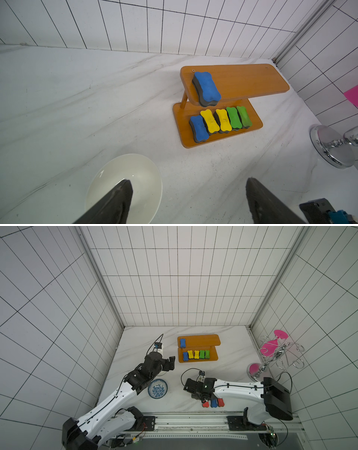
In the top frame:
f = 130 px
Measured from the fingertips, the white bowl at (139,174) is 211 millimeters away.
